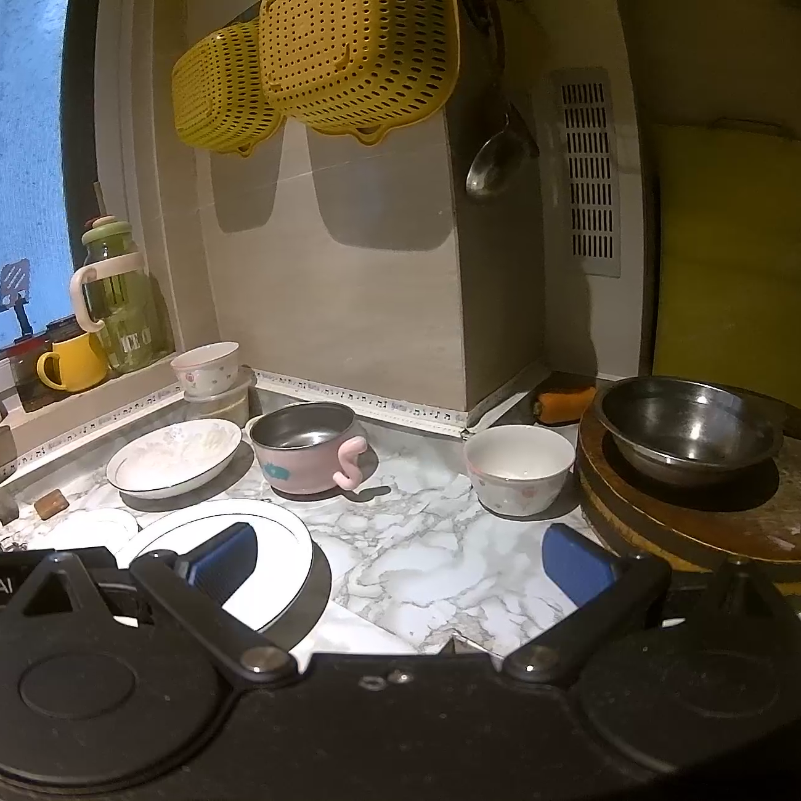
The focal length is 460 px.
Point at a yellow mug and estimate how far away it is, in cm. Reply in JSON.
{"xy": [81, 363], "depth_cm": 56.8}
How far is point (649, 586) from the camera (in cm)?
7.3
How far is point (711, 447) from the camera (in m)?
0.380
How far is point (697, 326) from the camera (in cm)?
56.8
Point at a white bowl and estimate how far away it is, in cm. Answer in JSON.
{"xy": [502, 448], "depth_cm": 49.5}
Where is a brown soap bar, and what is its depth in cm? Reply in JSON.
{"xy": [50, 504], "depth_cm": 49.7}
